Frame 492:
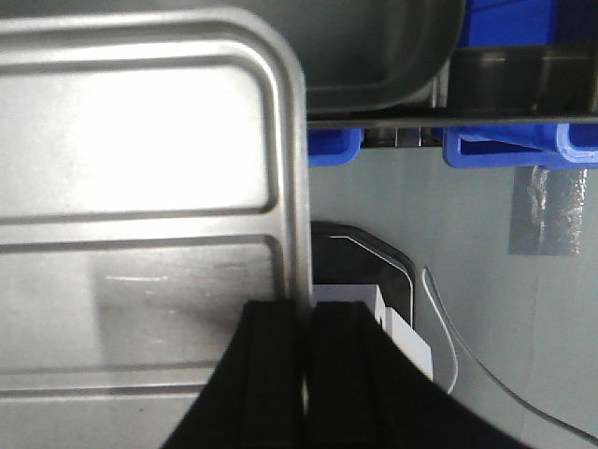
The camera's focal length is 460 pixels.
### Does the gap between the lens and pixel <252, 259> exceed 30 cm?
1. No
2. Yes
1

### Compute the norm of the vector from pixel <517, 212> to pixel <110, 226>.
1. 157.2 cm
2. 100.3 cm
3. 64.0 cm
2

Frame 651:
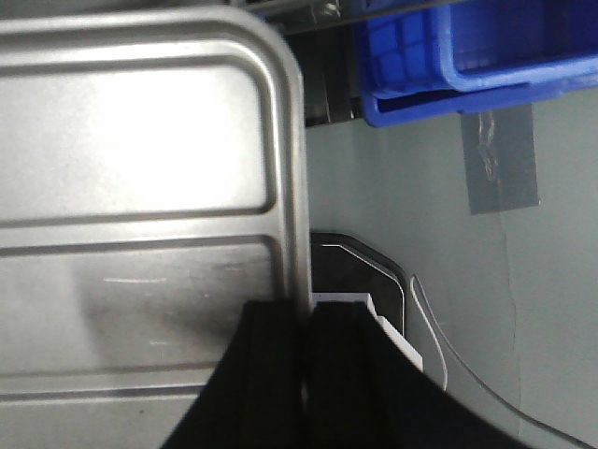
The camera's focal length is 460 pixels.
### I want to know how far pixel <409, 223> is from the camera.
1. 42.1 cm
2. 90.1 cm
2

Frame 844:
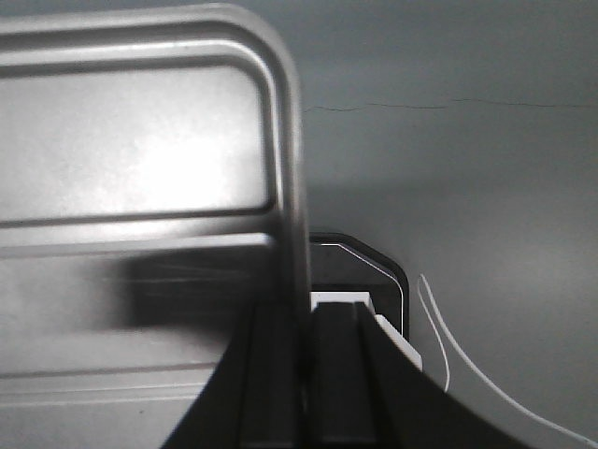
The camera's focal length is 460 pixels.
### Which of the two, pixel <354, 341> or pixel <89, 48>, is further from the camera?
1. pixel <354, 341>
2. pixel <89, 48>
2

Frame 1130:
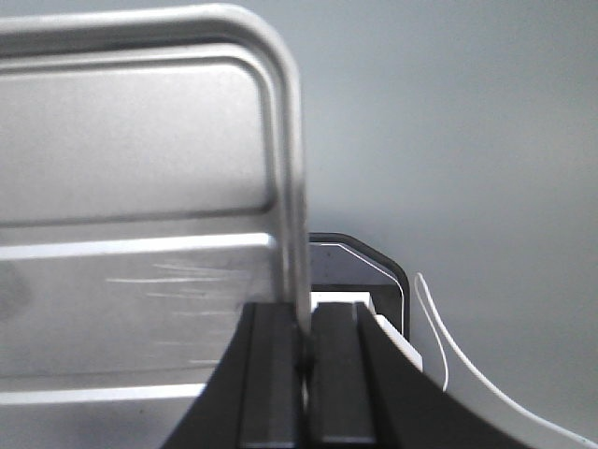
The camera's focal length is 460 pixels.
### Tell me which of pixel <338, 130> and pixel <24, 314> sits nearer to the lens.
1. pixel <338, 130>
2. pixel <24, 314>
2

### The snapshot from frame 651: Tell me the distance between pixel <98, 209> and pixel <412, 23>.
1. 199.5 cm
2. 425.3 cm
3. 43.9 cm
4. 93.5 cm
3

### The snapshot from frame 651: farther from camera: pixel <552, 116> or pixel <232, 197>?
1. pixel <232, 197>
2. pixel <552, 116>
2

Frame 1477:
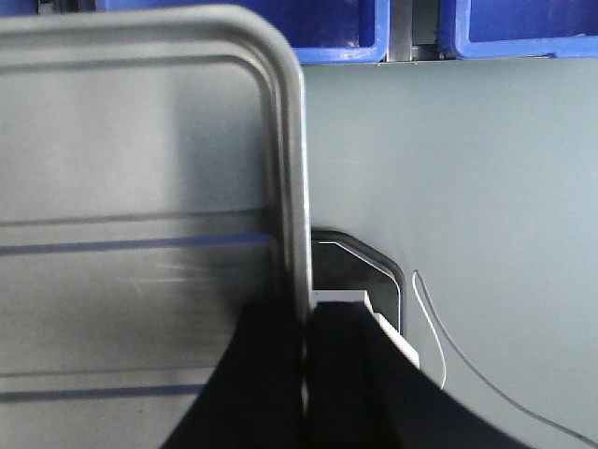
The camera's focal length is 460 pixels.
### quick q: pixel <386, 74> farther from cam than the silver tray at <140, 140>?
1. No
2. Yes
2

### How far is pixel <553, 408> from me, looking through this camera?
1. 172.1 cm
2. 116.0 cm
2

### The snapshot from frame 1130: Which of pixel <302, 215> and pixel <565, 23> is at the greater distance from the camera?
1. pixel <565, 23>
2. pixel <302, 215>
1

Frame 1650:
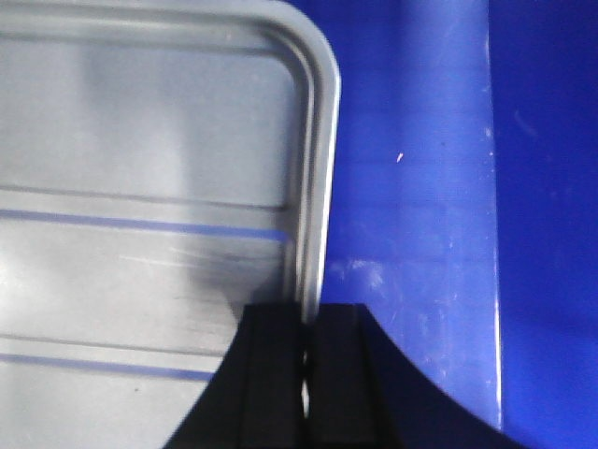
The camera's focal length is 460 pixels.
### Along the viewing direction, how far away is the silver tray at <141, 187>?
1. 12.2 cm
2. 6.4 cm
1

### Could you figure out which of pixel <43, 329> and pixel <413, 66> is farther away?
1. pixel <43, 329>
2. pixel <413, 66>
2

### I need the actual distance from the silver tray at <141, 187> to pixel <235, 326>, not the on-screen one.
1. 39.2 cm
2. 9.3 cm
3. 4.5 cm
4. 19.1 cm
3

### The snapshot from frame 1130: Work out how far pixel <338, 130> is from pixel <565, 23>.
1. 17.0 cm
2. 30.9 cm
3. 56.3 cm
3

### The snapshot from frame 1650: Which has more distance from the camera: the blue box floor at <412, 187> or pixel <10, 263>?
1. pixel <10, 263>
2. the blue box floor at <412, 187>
2

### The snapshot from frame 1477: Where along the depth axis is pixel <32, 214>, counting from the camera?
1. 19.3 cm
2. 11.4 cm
2

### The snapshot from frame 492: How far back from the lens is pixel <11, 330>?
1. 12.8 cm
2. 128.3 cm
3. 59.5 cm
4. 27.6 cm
1

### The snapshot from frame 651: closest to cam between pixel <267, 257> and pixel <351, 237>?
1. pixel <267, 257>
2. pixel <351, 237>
1

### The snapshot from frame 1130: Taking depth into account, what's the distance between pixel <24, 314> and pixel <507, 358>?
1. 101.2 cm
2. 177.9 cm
1

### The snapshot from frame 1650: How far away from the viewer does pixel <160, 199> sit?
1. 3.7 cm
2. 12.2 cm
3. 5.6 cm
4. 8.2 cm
2

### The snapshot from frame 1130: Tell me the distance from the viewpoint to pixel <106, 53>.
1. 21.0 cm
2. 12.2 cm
2

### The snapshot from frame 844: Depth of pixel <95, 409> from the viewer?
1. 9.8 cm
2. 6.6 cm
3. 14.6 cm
3

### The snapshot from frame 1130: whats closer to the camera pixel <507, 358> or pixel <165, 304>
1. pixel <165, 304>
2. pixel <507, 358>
1

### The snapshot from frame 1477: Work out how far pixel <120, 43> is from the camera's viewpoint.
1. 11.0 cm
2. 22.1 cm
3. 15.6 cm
1

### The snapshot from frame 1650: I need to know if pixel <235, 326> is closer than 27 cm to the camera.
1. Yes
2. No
1

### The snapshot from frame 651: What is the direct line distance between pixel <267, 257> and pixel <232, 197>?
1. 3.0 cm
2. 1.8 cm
2

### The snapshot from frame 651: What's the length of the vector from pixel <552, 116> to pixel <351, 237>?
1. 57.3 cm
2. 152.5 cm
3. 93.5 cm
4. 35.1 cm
1

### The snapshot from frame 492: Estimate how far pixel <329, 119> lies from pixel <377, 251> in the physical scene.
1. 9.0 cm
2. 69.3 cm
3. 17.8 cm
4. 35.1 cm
2

